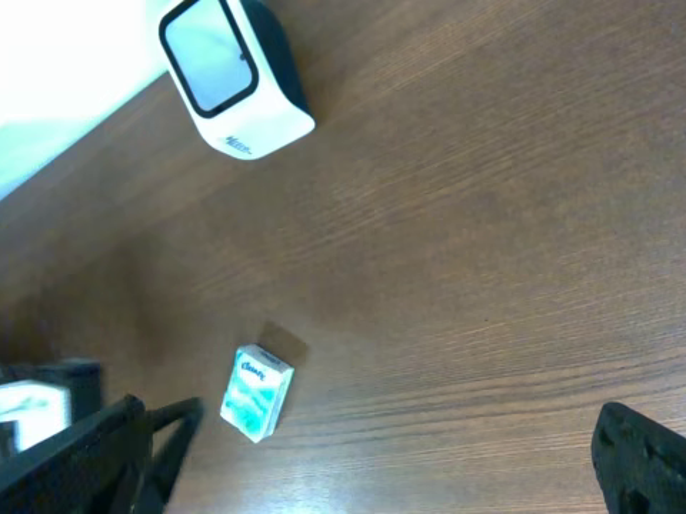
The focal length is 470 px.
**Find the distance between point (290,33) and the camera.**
43.0 cm or so.

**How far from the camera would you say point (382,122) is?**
Approximately 38.6 cm.

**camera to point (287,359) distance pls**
That's 44.3 cm.

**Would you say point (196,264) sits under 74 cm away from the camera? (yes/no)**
Yes

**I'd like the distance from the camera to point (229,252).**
The camera is 47.6 cm from point (229,252).

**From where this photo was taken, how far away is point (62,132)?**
About 59.0 cm.

